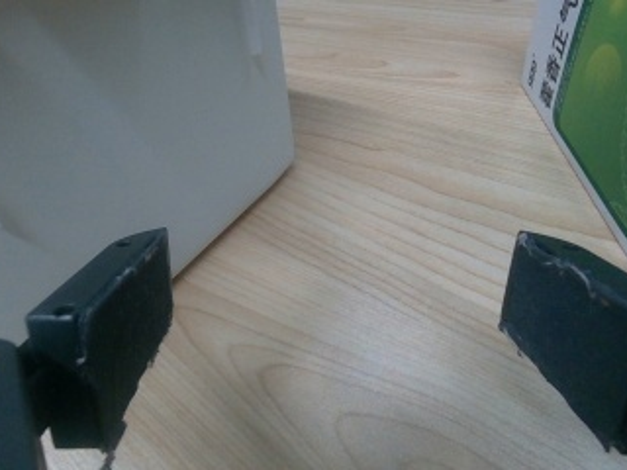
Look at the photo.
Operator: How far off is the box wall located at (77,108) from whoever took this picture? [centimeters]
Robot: Somewhere near 11.1cm.
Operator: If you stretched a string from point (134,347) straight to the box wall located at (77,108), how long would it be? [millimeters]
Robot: Roughly 72mm in a straight line.
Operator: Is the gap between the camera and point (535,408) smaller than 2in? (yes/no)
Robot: No.
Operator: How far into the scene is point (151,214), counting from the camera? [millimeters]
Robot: About 147mm.
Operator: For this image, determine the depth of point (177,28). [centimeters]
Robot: Looks like 12.8cm.
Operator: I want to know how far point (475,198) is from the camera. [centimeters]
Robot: Looks like 19.0cm.
